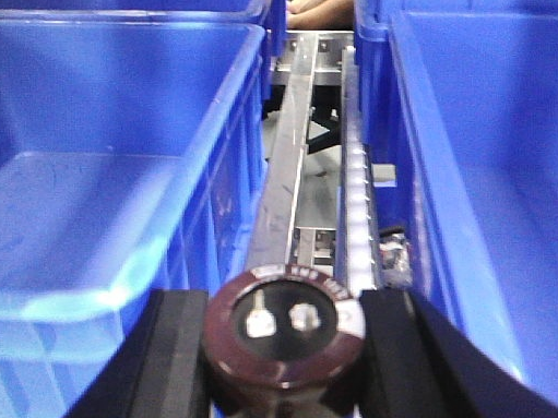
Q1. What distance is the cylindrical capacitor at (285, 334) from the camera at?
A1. about 3.8 inches

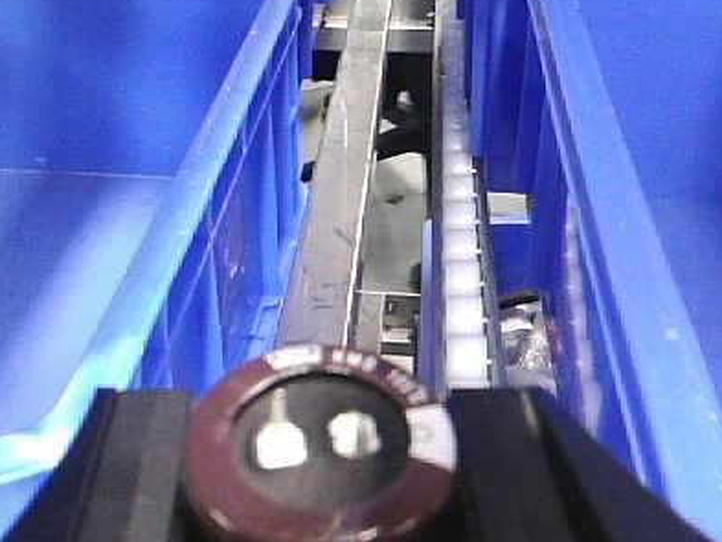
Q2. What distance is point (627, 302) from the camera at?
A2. about 9.9 inches

